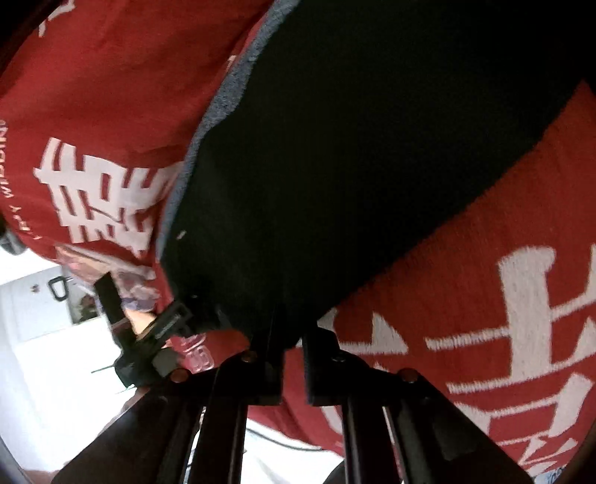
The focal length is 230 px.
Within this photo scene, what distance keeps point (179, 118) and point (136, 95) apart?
6.9 centimetres

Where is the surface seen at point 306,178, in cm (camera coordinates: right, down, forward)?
(0.7, -3.7, 10.8)

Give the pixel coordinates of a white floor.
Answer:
(45, 372)

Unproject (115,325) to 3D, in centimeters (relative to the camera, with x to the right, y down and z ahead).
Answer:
(-17.2, 7.0, 16.6)

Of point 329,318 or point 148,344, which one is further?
point 148,344

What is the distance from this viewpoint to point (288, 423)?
0.709 feet

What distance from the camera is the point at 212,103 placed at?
0.15m

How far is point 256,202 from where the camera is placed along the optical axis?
147 millimetres

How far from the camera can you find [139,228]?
415mm

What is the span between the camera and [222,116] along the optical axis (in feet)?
0.51

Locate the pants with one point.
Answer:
[335,168]

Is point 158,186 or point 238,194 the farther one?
point 158,186

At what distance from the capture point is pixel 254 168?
139 millimetres

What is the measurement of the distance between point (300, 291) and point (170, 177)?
1.069 ft

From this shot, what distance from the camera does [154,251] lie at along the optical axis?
0.50 metres

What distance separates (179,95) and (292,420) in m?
0.40

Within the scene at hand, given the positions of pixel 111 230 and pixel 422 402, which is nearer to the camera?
pixel 422 402

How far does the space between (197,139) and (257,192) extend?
3.95 inches

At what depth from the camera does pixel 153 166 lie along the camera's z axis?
273mm
